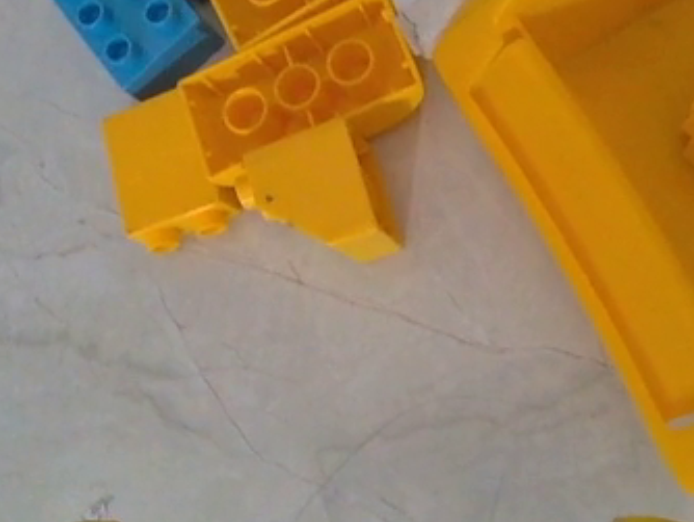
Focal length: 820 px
Compute the norm of the vector from the yellow container at (591, 211) to the point at (491, 117). Round it. Reply in plain English. -> The distance is about 3 cm.
depth of the point at (279, 167)
Round it. Reply in plain English. -> 21 cm.
Give me the depth of the point at (674, 400). Round it. Reply in plain English. -> It's 17 cm away.
camera-to-point at (385, 146) minus camera-to-point at (491, 117)? Round it. Reply in plain English. -> Around 4 cm, I think.
which one closer to camera, the point at (92, 238) or the yellow container at (591, 211)? Reply in plain English. -> It looks like the yellow container at (591, 211) is nearer.
distance from camera to the point at (250, 3)? Round it. Reply in plain English. -> The depth is 23 cm.
how far is the point at (674, 400) from the point at (308, 302) in real life
Round it. Reply in plain English. -> Best guess: 10 cm.
How far into the scene is the point at (308, 302), counting from the camera? Round it. Reply in plain English. -> Close to 23 cm.
